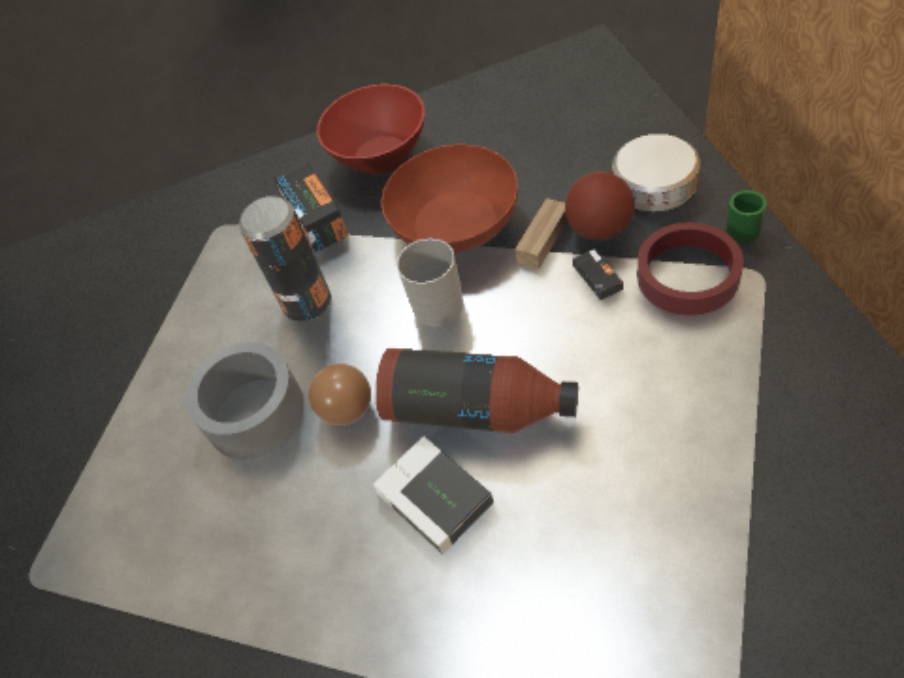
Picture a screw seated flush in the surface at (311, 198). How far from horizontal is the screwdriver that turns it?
Approx. 90 deg.
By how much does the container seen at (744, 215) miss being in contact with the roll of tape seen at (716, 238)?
Approx. 0.6 inches.
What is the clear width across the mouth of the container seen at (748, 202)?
Approx. 1.0 inches.
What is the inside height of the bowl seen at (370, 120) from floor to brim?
Approx. 2.0 inches.
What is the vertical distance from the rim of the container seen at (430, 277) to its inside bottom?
Approx. 2.6 inches.
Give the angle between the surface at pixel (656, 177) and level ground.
Approx. 2 deg.
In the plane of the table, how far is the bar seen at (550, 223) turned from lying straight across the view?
Approx. 62 deg.
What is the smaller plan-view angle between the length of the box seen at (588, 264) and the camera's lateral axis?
Approx. 64 deg.
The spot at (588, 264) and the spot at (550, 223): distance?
Approx. 2.5 inches.
